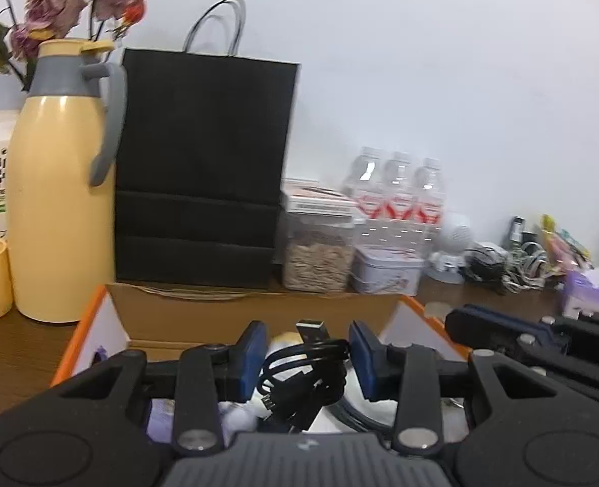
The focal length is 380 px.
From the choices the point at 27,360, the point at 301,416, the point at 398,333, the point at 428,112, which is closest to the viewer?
the point at 301,416

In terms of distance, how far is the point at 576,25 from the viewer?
2.181 feet

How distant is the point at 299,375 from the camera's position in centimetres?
13.6

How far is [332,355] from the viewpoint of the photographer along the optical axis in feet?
0.447

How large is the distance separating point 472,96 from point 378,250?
15.20 inches

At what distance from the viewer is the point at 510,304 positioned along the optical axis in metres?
0.633

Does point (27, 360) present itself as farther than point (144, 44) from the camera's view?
No

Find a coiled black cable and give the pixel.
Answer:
[306,379]

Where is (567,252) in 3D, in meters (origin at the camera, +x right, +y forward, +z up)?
(0.654, 0.754, -0.026)

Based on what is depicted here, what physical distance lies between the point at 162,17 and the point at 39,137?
0.334 meters

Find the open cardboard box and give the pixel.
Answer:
(256,316)

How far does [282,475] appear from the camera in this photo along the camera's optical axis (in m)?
0.051

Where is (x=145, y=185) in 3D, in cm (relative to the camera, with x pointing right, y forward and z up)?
(-21.8, 49.7, 8.1)

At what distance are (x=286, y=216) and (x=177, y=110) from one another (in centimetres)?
21.7

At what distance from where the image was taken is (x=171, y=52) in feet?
1.498

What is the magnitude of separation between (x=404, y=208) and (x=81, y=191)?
52.1 cm

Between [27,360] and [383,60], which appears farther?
[383,60]

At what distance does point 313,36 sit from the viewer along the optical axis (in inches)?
22.81

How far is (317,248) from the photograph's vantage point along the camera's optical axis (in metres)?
0.558
